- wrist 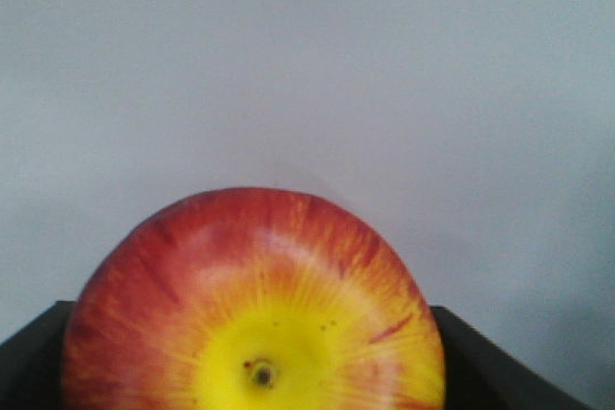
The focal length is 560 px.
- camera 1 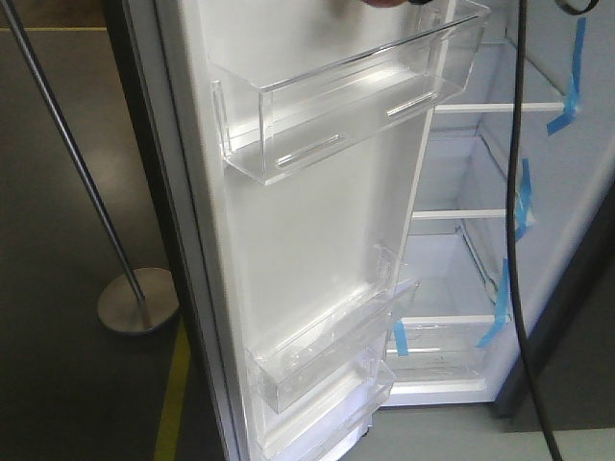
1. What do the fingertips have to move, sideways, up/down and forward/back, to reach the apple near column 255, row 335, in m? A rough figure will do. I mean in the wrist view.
Go 0.00m to the right, 0.02m up and 0.02m back.
